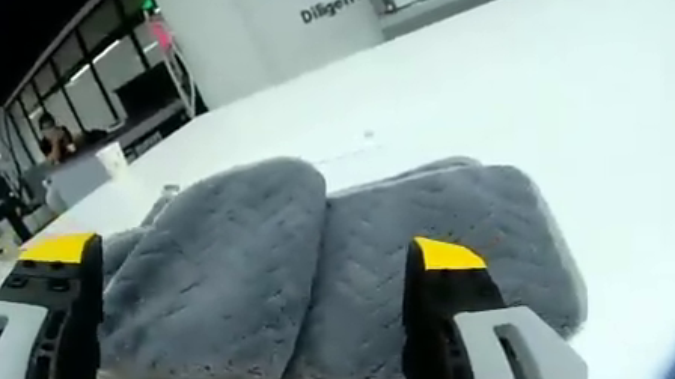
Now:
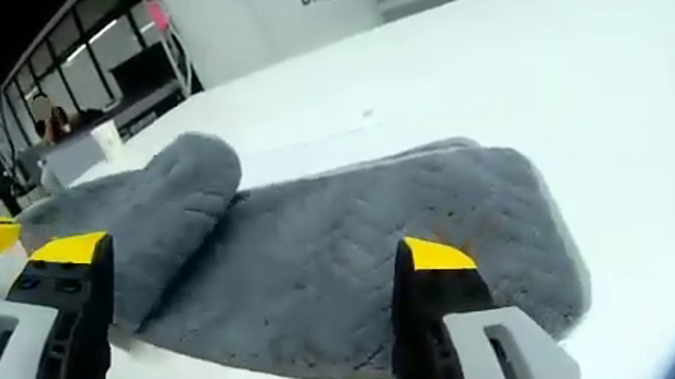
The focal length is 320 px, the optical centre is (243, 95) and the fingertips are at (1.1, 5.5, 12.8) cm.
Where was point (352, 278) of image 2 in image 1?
[356, 296]
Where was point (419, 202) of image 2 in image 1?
[419, 222]
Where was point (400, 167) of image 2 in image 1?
[400, 188]
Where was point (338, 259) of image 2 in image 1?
[342, 278]
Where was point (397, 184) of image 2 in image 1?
[397, 205]
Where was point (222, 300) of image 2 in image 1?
[227, 318]
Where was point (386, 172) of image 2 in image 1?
[387, 193]
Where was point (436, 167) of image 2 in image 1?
[436, 188]
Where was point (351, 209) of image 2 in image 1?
[355, 230]
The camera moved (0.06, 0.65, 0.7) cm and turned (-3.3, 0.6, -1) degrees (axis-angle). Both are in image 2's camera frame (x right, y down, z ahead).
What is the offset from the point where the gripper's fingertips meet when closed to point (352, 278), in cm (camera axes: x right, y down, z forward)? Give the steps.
Match in image 1: (356, 296)
Lens distortion: too large to triangulate
Depth by eye ~ 15.2 cm
Right of the camera ~ 6.2 cm
Down from the camera ~ 10.4 cm
From the fingertips = (right, down, depth) - fingertips = (6.2, 10.4, 15.2) - (1.1, 5.5, 12.8) = (5.1, 4.9, 2.4) cm
Would the fingertips close on that exact spot? no
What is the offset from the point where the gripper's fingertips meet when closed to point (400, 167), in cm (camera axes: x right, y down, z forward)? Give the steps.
Match in image 1: (400, 188)
Lens distortion: too large to triangulate
Depth by eye ~ 21.6 cm
Right of the camera ~ 11.8 cm
Down from the camera ~ 5.4 cm
From the fingertips = (right, down, depth) - fingertips = (11.8, 5.4, 21.6) - (1.1, 5.5, 12.8) = (10.7, -0.1, 8.8) cm
Would the fingertips close on that exact spot? no
